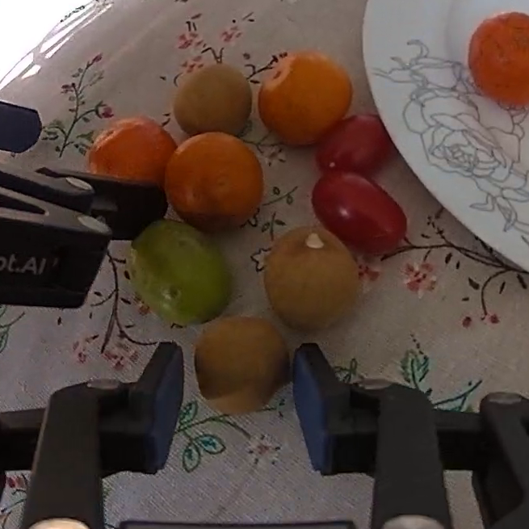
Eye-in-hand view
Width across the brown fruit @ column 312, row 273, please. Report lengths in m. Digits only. 0.026
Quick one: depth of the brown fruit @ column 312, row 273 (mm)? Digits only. 160
